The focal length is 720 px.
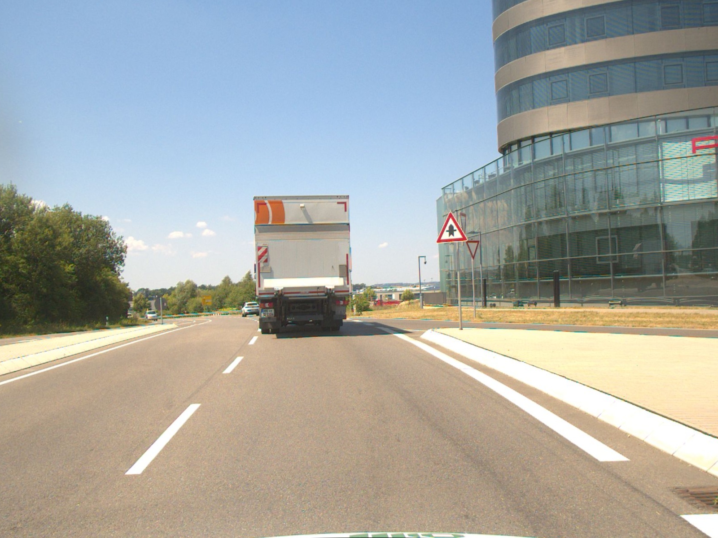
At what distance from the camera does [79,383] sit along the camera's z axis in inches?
453

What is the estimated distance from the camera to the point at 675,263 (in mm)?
35740

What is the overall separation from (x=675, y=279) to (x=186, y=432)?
33.7 meters

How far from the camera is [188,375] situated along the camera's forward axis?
1197 cm

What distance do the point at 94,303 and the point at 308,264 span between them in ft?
218

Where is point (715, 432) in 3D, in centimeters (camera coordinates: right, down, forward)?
(298, 131, 603)

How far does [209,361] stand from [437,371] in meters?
5.05

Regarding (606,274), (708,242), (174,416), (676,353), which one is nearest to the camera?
(174,416)

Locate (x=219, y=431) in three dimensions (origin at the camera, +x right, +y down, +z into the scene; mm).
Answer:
(-1376, 1526, 7156)

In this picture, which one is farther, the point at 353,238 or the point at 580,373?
the point at 353,238

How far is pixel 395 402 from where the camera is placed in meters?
8.53

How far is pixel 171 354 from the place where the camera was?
1609cm

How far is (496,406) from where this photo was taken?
26.9 ft

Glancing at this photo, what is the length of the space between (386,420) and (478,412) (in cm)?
108

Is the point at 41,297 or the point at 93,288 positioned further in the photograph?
the point at 93,288

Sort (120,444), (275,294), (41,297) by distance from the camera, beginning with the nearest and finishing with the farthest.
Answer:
(120,444) < (275,294) < (41,297)

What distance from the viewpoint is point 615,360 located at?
11.2 meters

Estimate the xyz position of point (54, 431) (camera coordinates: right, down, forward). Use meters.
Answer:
(-3.10, 1.59, 7.45)

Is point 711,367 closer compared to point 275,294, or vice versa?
point 711,367

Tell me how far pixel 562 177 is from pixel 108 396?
33827 mm

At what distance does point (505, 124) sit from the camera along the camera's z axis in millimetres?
50576

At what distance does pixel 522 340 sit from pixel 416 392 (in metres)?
6.46

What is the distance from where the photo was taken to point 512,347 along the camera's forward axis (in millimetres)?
13585
